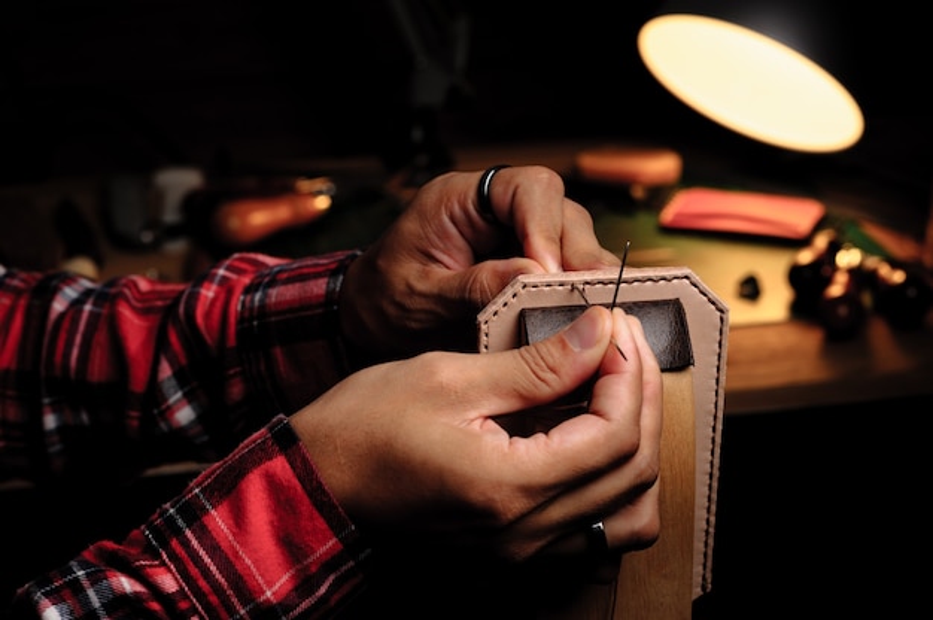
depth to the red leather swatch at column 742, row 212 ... 82.8 cm
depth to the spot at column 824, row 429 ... 69.8 cm
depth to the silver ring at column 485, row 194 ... 55.9 cm
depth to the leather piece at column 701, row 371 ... 43.4 cm
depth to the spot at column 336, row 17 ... 116.1 cm
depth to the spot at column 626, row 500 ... 42.2 cm
